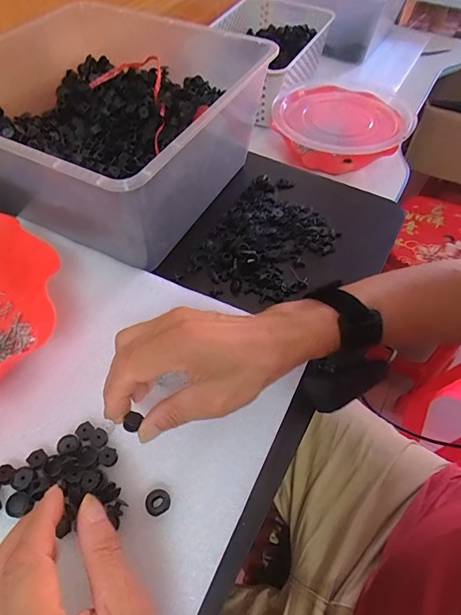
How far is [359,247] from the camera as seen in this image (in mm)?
478

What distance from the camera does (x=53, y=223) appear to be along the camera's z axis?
441 mm

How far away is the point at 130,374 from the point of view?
242mm

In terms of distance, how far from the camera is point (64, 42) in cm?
52.2

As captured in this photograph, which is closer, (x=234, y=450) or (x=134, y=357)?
(x=134, y=357)

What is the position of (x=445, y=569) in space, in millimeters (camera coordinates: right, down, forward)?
(155, 189, 283)

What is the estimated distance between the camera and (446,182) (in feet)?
3.437

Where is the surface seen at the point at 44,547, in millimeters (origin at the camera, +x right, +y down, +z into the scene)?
(-92, 119, 195)

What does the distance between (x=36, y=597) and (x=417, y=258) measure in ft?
2.996

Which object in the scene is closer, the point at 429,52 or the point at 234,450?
the point at 234,450

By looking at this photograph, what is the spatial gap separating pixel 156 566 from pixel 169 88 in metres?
0.523

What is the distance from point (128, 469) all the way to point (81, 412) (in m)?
0.067

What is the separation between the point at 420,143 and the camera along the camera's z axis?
0.966m

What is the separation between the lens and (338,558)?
39.3cm

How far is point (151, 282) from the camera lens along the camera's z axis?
41.6 cm

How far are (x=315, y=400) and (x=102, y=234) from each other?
0.867 feet

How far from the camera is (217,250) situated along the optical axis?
0.453 metres

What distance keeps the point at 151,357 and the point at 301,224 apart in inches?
11.87

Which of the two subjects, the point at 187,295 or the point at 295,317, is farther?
the point at 187,295

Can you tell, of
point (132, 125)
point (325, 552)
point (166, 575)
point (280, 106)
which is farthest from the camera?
point (280, 106)

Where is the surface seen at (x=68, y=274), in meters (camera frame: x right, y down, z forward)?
(-0.171, -0.035, 0.414)

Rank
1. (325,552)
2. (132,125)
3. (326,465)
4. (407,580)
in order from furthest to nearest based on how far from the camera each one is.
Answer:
(132,125) > (326,465) > (325,552) > (407,580)

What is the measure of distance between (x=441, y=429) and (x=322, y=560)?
80.7 cm
